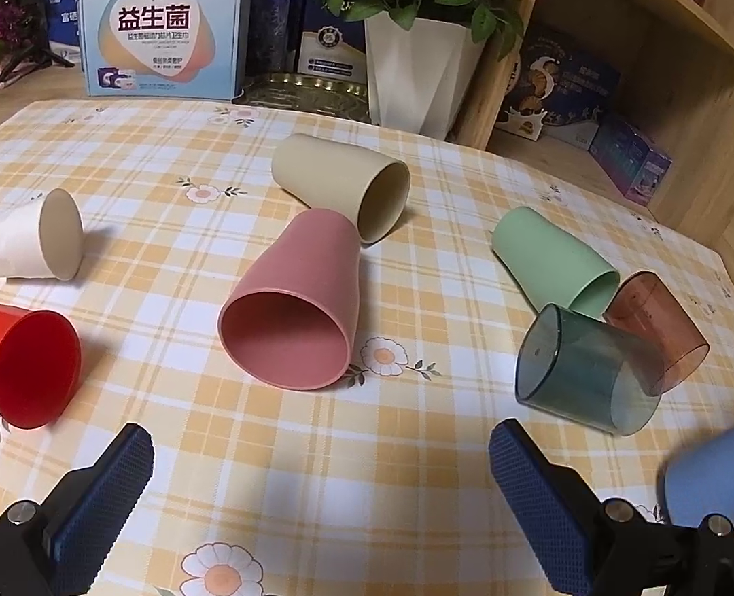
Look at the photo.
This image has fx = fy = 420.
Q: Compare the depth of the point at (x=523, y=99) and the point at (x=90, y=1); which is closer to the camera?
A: the point at (x=90, y=1)
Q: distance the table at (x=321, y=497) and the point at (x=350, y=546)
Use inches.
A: approx. 1.2 inches
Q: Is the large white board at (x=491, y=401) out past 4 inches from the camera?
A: no large white board in this image
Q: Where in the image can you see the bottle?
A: can't see any bottle
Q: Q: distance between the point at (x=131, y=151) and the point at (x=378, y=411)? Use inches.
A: approx. 14.3 inches
